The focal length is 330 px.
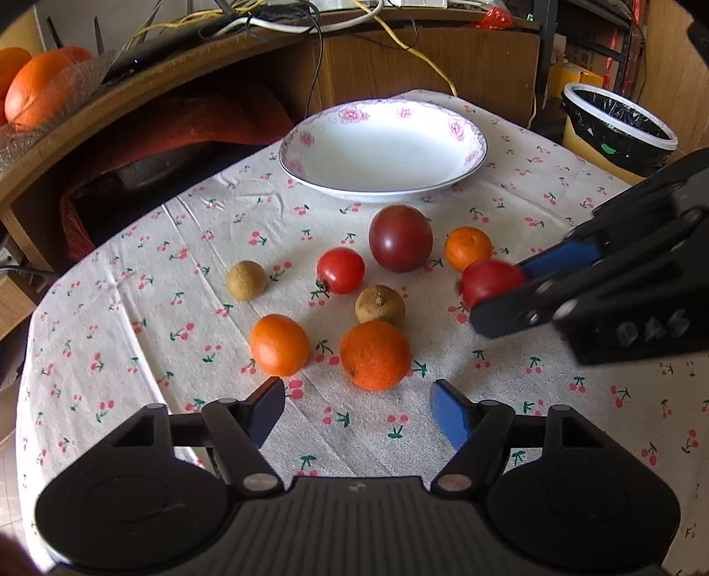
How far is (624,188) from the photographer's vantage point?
9.38 inches

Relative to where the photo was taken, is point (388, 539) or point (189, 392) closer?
point (388, 539)

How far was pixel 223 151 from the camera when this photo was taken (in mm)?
370

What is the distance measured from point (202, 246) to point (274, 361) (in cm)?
13.4

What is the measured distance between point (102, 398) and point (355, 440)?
0.17 meters

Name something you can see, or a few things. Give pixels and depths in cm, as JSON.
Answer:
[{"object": "large dimpled orange", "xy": [375, 356], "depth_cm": 14.7}]

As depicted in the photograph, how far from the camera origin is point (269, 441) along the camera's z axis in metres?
0.15

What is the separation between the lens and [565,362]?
0.526ft

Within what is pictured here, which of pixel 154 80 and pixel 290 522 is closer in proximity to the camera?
pixel 290 522

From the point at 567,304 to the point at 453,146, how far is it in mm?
239

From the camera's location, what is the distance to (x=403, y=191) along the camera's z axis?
207 millimetres

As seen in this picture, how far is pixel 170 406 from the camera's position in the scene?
16.2cm

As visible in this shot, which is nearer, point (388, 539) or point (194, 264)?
point (388, 539)

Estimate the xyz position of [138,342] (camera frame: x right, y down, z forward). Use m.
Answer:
(-0.147, 0.024, 0.189)

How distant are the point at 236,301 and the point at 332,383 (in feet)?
0.29

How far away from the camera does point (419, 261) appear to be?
19.6cm

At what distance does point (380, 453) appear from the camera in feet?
0.47

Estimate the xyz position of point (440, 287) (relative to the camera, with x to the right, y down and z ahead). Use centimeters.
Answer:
(5.2, -1.2, 20.0)
